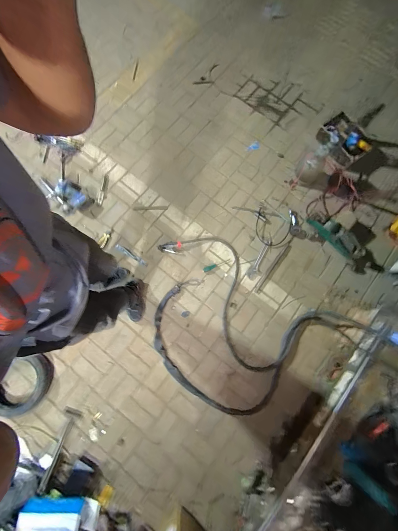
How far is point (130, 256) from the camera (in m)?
1.27
